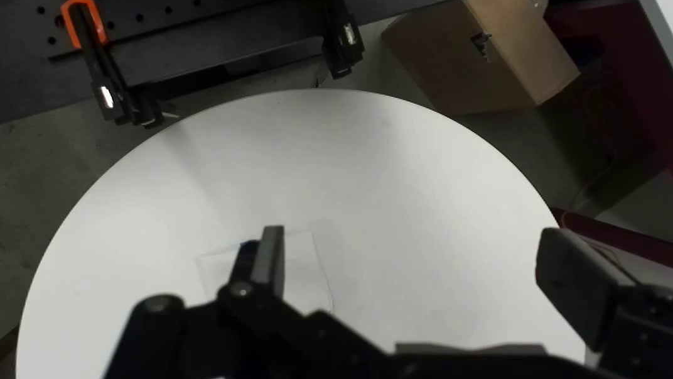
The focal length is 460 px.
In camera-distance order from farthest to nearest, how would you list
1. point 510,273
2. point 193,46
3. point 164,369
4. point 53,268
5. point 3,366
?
point 3,366, point 510,273, point 53,268, point 193,46, point 164,369

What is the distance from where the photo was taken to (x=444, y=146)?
735 millimetres

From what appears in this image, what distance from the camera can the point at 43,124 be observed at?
4.939 feet

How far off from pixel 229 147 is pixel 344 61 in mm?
300

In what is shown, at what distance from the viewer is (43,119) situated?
1.504 metres

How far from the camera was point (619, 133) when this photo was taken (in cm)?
155.1

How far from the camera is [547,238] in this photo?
0.157 metres

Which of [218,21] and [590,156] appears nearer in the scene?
[218,21]

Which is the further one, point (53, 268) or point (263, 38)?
point (53, 268)

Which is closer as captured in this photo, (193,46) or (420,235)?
(193,46)

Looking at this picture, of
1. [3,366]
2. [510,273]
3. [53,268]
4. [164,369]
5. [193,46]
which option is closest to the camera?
[164,369]

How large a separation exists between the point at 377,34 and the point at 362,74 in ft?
0.453

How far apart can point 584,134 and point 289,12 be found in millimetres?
1477

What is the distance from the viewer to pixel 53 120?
1.508 m

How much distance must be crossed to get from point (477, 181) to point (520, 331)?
10.32 inches

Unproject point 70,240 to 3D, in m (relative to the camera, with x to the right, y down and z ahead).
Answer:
(-0.395, 0.076, 0.673)

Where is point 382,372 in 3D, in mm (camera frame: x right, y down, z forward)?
(8, 33, 83)

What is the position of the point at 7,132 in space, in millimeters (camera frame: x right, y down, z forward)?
(-1089, -187, 1496)

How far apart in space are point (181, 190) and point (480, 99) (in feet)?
2.791

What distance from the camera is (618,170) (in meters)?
1.582

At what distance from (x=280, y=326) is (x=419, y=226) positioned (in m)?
0.654

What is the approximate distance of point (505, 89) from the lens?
42.60 inches

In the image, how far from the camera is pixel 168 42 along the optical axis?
46.9cm
